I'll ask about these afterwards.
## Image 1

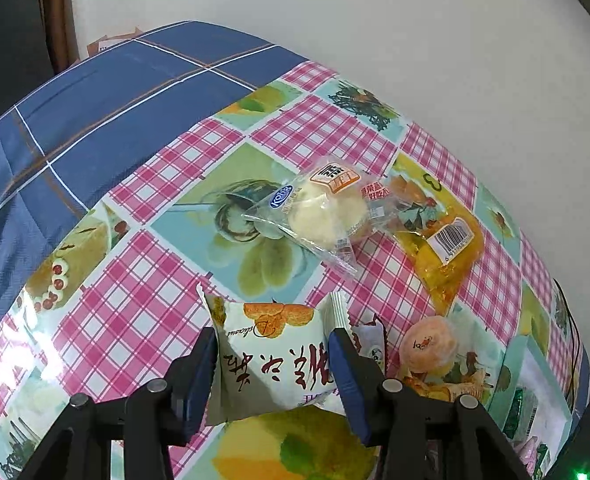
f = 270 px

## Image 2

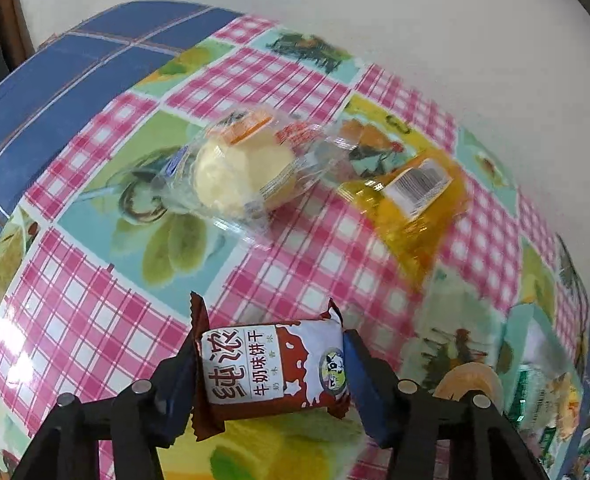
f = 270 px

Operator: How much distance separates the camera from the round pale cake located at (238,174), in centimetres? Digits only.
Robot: 12.1
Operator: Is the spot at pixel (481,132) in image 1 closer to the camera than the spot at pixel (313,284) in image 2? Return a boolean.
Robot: false
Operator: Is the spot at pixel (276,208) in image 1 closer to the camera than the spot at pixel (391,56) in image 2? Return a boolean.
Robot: true
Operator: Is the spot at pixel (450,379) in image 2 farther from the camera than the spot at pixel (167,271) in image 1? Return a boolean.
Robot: false
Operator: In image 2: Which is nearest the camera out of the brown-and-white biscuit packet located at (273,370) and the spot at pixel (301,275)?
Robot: brown-and-white biscuit packet located at (273,370)
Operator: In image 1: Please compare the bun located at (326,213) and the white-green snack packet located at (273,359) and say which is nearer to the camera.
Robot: white-green snack packet
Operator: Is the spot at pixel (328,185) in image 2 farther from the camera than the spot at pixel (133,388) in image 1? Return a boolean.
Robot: true
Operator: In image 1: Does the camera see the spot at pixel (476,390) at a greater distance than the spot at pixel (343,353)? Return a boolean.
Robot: true
